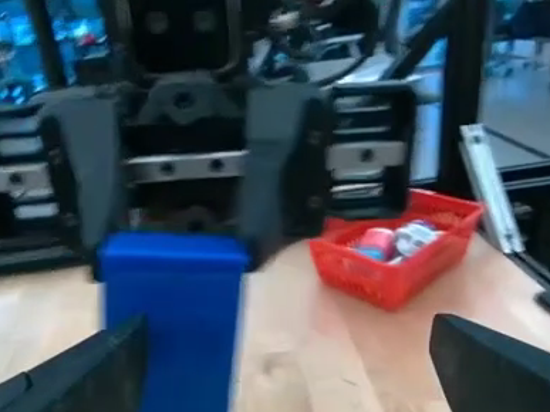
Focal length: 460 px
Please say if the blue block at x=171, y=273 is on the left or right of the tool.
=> left
